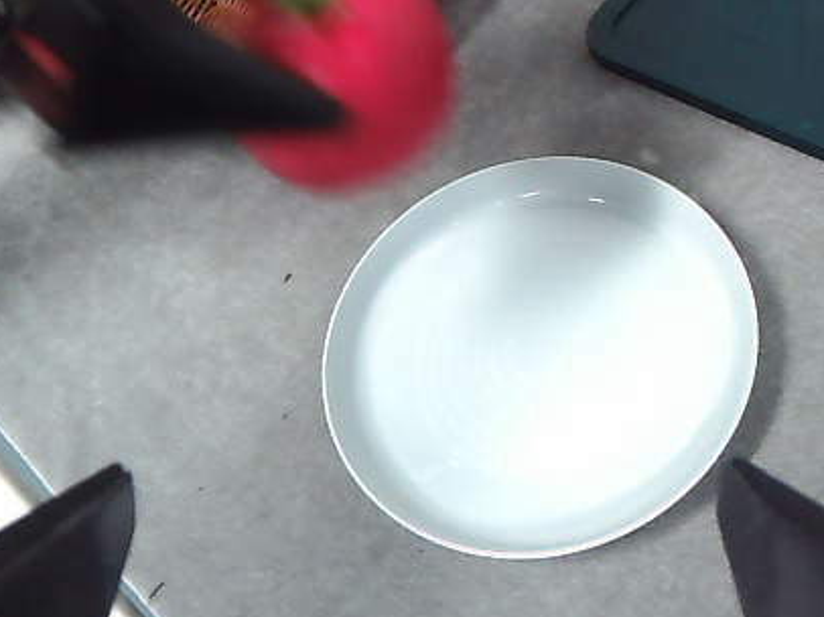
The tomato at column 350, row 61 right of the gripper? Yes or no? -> no
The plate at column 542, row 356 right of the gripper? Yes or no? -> yes
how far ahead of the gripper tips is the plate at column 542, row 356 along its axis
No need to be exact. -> Close to 25cm.
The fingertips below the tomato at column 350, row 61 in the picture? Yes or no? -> Yes.
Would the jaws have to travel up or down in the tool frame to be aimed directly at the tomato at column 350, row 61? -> Shift up.
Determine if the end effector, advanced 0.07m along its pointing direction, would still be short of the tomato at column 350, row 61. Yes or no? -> yes
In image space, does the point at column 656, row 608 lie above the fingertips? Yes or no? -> No.
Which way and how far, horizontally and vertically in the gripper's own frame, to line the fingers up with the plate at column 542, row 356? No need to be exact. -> Shift 5cm right and 11cm down.
